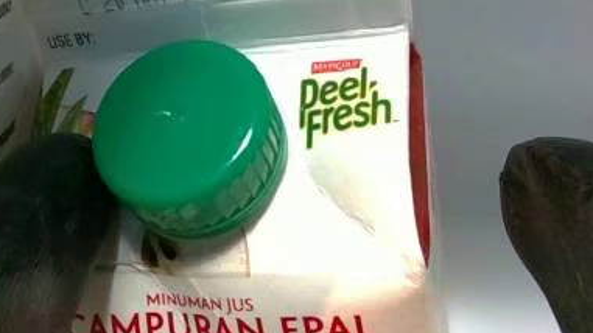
What's the depth to the Peel Fresh apple-aloe juice carton? Use inches. Answer: 3.4 in.
What's the depth to the green cap? Use inches. Answer: 3.2 in.
Can you estimate how wide the green cap actually is? Use inches. Answer: 1.0 in.
